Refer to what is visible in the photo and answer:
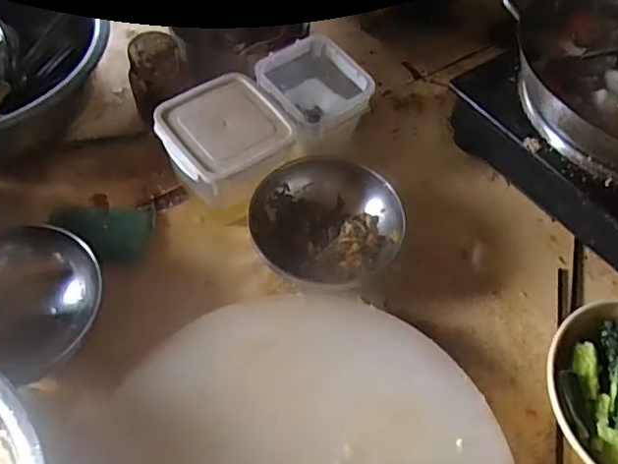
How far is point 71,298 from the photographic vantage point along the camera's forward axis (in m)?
0.574

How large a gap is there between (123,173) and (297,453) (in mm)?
452

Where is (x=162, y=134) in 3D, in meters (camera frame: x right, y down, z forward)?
(-0.161, -0.108, 0.617)

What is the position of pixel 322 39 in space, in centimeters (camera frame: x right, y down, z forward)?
(1.8, -24.9, 72.0)

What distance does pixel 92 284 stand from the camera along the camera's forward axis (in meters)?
0.579

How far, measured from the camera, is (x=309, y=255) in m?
0.624

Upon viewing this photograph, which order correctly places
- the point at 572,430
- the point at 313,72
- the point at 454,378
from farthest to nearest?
the point at 313,72 → the point at 454,378 → the point at 572,430

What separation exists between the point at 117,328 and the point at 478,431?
15.26 inches

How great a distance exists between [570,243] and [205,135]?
468mm

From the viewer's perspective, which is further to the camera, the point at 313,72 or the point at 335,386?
the point at 313,72

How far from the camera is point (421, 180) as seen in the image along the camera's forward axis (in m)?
0.737

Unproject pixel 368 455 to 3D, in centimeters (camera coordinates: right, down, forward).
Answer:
(5.4, 20.1, 49.8)

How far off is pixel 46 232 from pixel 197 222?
0.177m

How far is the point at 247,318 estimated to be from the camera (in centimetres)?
58.1

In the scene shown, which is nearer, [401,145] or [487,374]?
[487,374]

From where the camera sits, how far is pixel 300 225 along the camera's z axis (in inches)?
25.40

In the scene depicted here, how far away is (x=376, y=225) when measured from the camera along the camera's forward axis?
655mm

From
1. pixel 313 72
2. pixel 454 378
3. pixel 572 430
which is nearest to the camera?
pixel 572 430

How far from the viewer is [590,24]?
2.373ft

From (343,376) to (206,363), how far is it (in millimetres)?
134

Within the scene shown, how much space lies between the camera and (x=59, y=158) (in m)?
0.742

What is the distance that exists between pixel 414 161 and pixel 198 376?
405 mm

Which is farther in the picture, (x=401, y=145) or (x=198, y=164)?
(x=401, y=145)
